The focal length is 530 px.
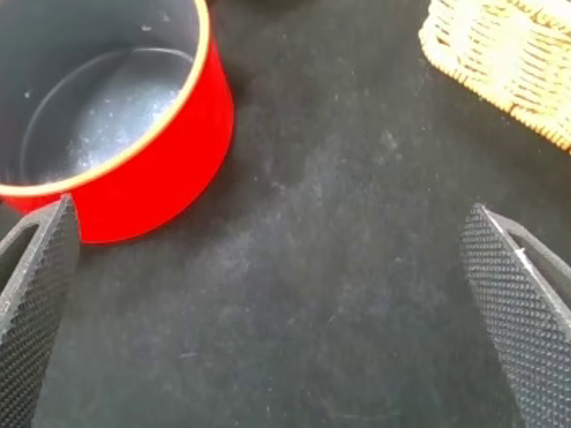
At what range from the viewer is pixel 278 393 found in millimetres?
228

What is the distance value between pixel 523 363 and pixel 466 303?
0.127 m

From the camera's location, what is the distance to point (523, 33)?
23.2 centimetres

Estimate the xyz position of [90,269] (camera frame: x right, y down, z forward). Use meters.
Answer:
(-0.103, 0.029, 0.267)

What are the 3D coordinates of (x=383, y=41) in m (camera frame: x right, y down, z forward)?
(0.053, -0.095, 0.305)

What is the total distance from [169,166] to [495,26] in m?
0.155

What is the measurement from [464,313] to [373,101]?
120 millimetres

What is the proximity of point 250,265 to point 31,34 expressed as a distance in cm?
18.8

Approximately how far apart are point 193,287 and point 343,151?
10.3 centimetres

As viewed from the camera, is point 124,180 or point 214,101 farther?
point 214,101

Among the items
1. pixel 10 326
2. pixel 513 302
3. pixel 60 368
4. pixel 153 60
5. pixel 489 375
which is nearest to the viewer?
pixel 10 326

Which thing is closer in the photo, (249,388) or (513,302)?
(513,302)

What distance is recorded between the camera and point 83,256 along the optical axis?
0.891 feet

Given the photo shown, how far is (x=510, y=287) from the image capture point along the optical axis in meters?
0.116

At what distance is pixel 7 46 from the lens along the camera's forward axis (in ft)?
0.950

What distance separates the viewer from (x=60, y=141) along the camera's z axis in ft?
1.013

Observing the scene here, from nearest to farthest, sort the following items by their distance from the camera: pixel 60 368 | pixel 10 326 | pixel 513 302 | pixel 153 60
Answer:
1. pixel 10 326
2. pixel 513 302
3. pixel 60 368
4. pixel 153 60

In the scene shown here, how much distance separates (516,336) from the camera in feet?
0.374

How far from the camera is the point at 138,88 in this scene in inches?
12.51

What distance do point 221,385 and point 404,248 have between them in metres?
0.105

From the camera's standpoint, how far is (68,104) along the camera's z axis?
32.2cm

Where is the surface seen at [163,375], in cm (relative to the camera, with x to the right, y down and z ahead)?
(-5.7, 7.5, 23.8)
